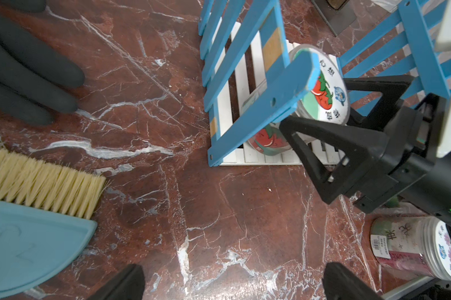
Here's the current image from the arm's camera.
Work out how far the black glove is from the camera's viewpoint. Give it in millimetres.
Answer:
Approximately 163 mm
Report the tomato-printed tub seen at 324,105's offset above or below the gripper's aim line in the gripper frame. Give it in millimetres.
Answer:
Up 57 mm
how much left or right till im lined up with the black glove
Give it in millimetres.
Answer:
Left 190 mm
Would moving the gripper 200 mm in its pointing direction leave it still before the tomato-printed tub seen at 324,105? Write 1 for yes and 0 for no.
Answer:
0
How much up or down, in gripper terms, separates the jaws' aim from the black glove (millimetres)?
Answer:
Up 88 mm
